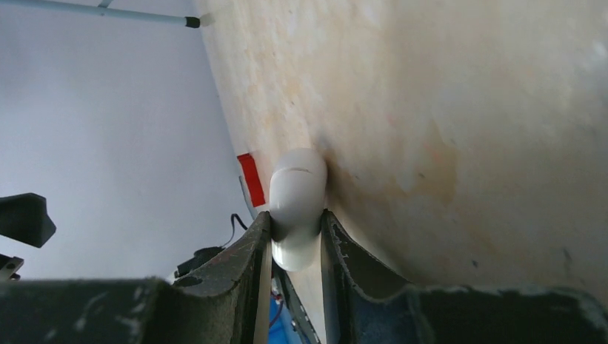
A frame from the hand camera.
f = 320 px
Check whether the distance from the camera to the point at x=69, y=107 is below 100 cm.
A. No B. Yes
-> B
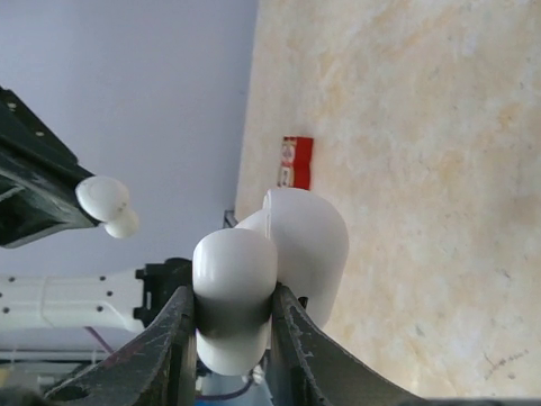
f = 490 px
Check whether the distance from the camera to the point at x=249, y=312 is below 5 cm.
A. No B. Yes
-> A
